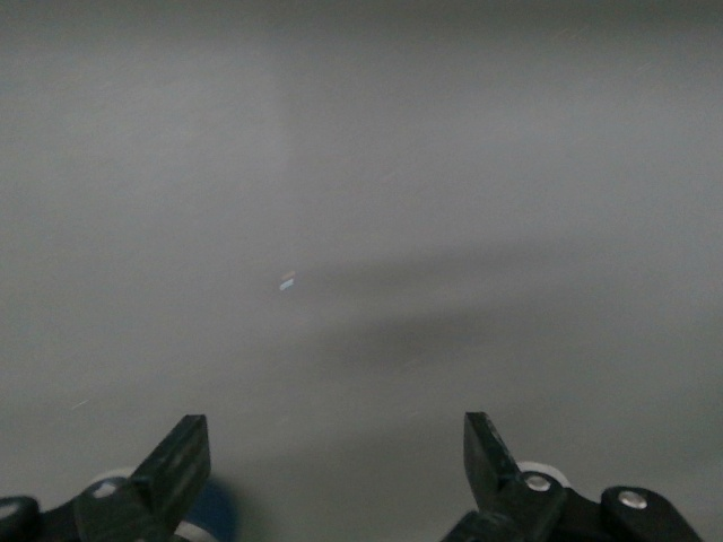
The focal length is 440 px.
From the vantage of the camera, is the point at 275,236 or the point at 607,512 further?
the point at 275,236

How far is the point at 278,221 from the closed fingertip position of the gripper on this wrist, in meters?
0.305

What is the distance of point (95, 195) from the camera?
1.318ft

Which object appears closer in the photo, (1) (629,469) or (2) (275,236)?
(2) (275,236)

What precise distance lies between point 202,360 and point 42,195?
0.212m

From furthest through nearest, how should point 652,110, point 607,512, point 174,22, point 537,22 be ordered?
point 652,110, point 537,22, point 174,22, point 607,512

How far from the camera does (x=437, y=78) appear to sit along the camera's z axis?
0.434 metres

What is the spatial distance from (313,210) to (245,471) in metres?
0.299

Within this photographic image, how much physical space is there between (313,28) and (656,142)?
0.395m

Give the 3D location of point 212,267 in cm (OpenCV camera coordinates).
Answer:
(-15.1, -0.9, 43.4)

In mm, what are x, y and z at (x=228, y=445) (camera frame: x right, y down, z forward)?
(-149, 185, 476)

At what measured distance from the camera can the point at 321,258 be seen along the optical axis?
0.451m

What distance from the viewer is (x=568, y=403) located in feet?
1.781

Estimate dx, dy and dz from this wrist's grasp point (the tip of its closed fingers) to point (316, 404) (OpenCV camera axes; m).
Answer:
(-0.043, 0.081, 0.320)

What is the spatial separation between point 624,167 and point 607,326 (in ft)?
0.618

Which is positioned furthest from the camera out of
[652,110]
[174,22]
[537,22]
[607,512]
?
[652,110]

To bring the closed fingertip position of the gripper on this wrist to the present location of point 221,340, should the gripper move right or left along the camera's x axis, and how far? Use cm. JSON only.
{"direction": "left", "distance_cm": 13.7}

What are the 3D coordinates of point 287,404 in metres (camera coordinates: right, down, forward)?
(-0.085, 0.141, 0.478)

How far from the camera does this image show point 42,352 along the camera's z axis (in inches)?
16.60

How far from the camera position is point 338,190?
440 millimetres

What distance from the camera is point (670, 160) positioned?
1.631ft

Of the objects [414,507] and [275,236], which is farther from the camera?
[414,507]

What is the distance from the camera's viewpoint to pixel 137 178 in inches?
15.95

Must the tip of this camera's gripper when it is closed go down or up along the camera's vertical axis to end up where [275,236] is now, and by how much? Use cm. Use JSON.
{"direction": "up", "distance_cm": 10.2}

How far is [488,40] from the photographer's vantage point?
435 millimetres

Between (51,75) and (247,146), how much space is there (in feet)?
0.567

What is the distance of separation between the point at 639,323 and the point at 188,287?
1.731 feet
